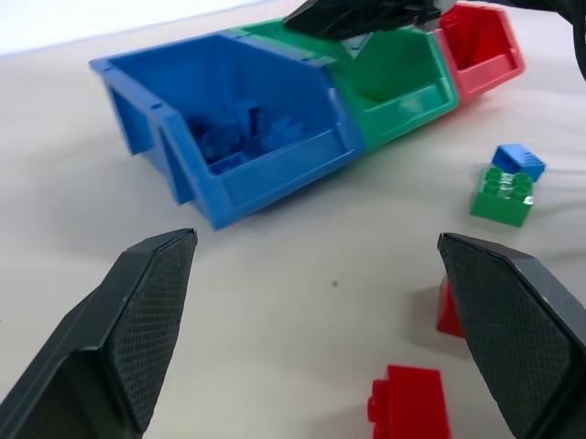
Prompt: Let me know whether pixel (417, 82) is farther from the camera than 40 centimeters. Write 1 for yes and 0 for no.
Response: 0

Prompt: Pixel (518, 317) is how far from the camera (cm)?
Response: 7 centimeters

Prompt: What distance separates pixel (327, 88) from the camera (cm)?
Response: 25 centimeters

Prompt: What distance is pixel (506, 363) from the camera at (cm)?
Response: 7 centimeters

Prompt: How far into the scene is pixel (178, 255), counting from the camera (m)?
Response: 0.09 meters

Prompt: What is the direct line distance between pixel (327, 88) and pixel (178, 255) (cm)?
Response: 20 centimeters

